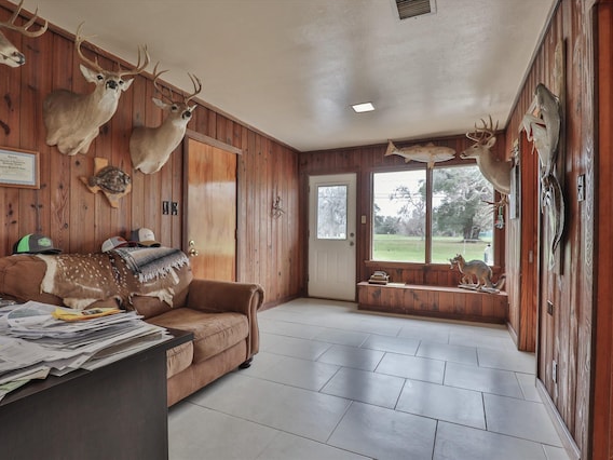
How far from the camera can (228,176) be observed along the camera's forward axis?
4.21 meters

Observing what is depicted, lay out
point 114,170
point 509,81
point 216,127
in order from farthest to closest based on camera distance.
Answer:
point 216,127 → point 509,81 → point 114,170

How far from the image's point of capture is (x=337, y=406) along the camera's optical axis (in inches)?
90.0

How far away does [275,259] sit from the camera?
5.31m

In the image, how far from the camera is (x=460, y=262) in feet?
15.7

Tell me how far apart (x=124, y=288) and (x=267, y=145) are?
3.22 meters

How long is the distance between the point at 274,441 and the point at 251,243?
3032 mm

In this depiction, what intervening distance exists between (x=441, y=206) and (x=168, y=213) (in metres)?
3.89

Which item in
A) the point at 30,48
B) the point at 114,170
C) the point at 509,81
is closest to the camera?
the point at 30,48

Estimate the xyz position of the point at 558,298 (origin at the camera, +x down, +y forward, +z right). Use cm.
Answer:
(41, 212, 150)

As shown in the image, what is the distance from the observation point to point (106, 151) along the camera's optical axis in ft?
8.91

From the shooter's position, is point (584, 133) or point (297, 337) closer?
point (584, 133)

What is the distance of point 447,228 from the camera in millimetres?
5195

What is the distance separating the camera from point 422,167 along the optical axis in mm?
5324

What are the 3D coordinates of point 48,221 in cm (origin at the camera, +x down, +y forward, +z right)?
(-6, 232, -181)

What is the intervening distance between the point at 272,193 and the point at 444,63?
9.73 feet

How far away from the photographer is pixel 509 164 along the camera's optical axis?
13.0 ft

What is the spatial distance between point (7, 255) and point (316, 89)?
2.83 meters

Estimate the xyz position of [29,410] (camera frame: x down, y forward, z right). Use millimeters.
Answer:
(358, 657, -550)

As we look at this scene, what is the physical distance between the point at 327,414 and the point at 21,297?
1958mm

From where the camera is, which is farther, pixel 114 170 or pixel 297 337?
pixel 297 337

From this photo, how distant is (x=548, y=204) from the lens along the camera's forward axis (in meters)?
2.08
